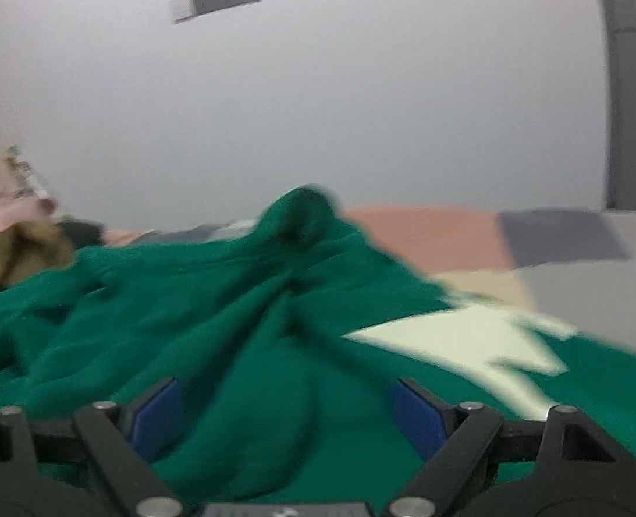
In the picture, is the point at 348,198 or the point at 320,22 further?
the point at 348,198

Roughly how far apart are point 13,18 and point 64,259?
5.450 feet

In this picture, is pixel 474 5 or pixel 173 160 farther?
pixel 173 160

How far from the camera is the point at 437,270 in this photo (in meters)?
0.448

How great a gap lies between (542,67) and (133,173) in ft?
5.475

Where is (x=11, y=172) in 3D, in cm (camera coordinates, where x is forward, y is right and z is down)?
(164.8, -142.4, -42.6)

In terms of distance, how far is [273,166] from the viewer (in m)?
1.631

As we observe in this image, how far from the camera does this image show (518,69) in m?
1.357

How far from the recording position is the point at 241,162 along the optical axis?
163.6 cm

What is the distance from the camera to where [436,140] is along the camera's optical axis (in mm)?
1519

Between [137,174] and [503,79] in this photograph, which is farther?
[137,174]

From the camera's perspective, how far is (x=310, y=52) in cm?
143.2

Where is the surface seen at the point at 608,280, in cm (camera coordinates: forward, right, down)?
(37.7, 30.1, 1.8)

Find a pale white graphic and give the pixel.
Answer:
[483,340]

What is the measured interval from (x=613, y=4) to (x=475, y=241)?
1378 mm

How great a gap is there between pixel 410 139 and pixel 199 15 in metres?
0.908

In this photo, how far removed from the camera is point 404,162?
1.569 meters

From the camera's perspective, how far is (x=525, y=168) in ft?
4.951
